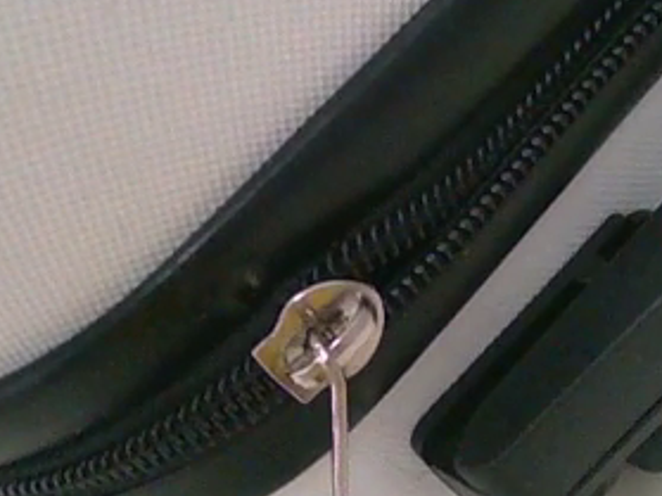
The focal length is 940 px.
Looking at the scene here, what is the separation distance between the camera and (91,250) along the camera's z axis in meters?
0.09

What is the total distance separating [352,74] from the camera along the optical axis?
0.09 m

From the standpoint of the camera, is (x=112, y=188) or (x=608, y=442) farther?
(x=608, y=442)

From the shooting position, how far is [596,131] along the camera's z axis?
110 mm

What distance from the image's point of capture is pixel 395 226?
99 mm

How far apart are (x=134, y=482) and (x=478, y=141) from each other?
5.3cm

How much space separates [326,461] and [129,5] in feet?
0.20

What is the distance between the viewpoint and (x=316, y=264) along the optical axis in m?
0.10

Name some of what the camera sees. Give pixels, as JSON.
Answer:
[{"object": "zipper band", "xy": [570, 143]}]

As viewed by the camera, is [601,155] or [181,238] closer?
[181,238]

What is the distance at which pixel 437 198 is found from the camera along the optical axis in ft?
0.33

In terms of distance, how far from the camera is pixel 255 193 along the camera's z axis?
9.3 centimetres

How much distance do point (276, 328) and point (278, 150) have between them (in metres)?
0.02

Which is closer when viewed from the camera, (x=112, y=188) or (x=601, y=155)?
(x=112, y=188)

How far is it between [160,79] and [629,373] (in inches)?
2.86

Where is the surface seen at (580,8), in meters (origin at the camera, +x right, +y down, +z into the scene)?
(0.027, -0.026, 0.102)

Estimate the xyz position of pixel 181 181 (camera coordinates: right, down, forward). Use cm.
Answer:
(-1.4, -0.6, 9.0)

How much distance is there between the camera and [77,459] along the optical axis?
10.1 cm
